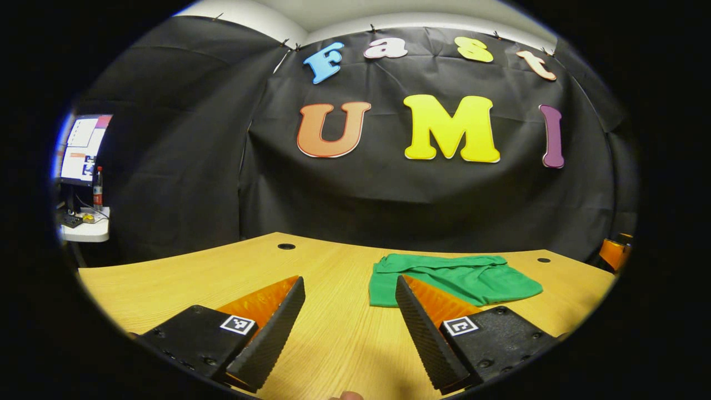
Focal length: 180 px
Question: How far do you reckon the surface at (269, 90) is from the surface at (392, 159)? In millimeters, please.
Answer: My estimate is 768 millimeters.

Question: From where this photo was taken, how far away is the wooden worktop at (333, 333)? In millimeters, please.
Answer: The depth is 167 millimeters.

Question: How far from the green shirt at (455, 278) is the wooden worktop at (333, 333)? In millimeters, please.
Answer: That's roughly 265 millimeters.

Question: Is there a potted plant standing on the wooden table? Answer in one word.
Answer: No

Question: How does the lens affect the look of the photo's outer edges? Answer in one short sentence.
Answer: The wide fisheye-style lens curves the view and leaves the outer edges black.

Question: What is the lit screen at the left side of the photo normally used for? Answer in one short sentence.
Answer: It is used to display images and information from a computer.

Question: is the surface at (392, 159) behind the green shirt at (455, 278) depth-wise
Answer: yes

